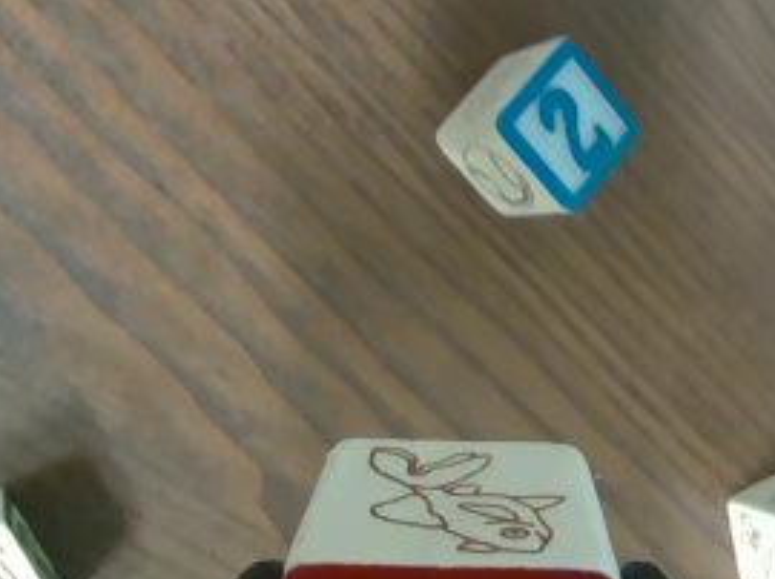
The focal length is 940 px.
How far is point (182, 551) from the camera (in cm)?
20.8
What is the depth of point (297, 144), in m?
0.21
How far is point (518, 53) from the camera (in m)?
0.23
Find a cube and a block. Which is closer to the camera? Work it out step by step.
Cube: pixel (541, 130), depth ≈ 20.8 cm
Block: pixel (452, 574), depth ≈ 8.0 cm
Depths: 8.0 < 20.8
Closer: block
